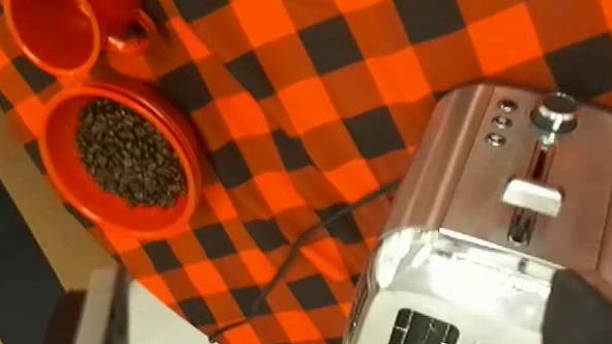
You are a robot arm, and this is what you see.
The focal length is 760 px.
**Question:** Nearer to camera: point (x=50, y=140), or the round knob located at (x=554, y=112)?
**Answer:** The round knob located at (x=554, y=112).

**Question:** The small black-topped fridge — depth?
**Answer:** I can't tell, because I don't see any small black-topped fridge.

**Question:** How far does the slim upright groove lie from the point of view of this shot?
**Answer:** ~0.44 metres.

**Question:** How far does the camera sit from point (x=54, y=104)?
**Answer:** ~0.65 metres.

